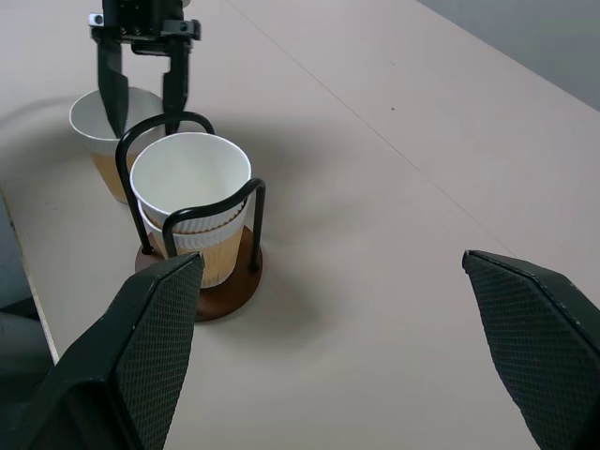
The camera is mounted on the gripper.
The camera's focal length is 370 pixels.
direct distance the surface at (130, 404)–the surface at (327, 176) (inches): 13.8
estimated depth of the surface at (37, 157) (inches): 14.2
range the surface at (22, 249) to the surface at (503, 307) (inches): 13.7
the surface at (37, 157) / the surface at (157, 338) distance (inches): 14.8
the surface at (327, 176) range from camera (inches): 15.6
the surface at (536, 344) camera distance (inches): 2.8
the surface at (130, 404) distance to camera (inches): 2.4
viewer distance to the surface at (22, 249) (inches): 11.8
